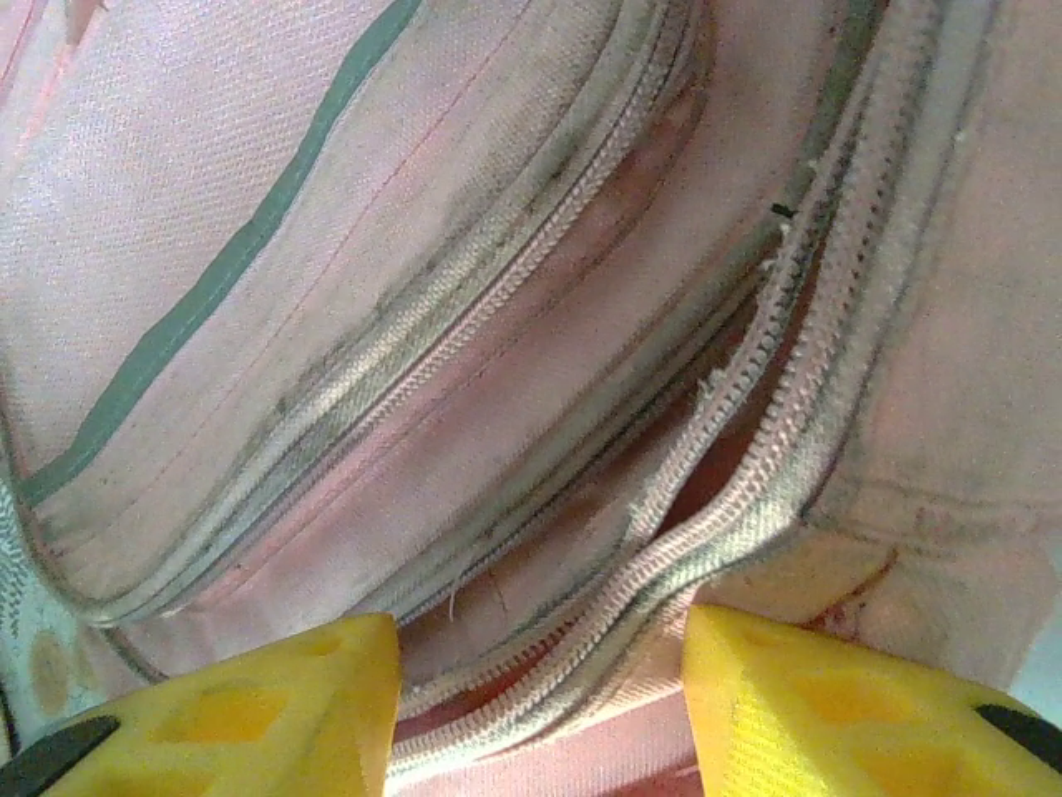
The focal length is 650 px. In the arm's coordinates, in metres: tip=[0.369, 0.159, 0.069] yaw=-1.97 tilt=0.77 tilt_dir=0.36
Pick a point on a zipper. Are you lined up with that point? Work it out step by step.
Zipper: at (853, 286)
Where the gripper would land if lowered vertically: (544, 644)
Offset right in the image: about 0.043 m
Offset up in the image: about 0.044 m
Image right, in the arm's axes = (cos(yaw), sin(yaw)) = (cos(-1.97), sin(-1.97)) = (-0.389, -0.921)
Image up, in the arm's axes = (-sin(yaw), cos(yaw)) = (0.921, -0.389)
Move = offset right * image right + offset up * image up = 0.043 * (-0.389, -0.921) + 0.044 * (0.921, -0.389) = (0.024, -0.057) m
Goal = tip + move = (0.369, 0.159) + (0.024, -0.057) = (0.393, 0.102) m
Length of the move = sqrt(0.024^2 + (-0.057)^2) = 0.062 m
Lined up (within 0.02 m)? 0.062 >= 0.02, so no
